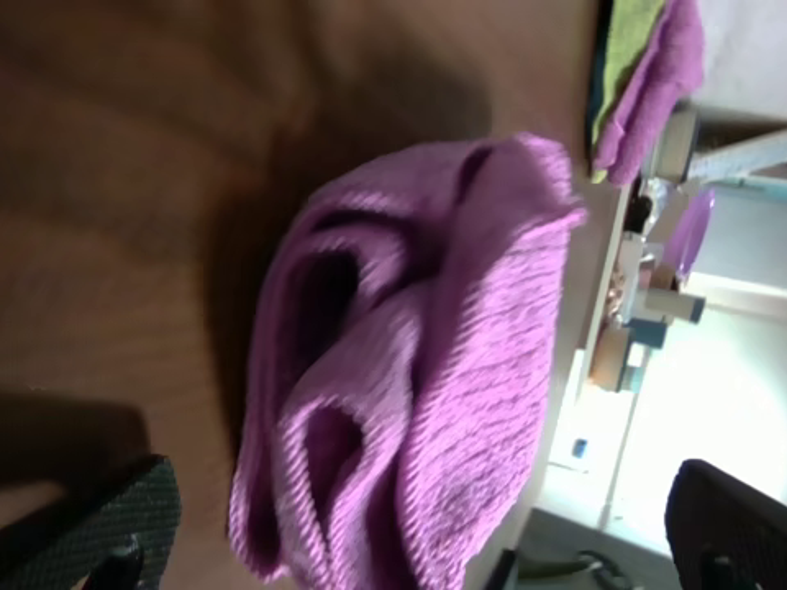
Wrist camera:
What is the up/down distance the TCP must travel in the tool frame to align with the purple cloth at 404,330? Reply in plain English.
Relative to where the jaws point in the wrist view, the purple cloth at 404,330 is 0.019 metres up.
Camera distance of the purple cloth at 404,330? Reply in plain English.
The camera sees the purple cloth at 404,330 at a depth of 0.107 metres.
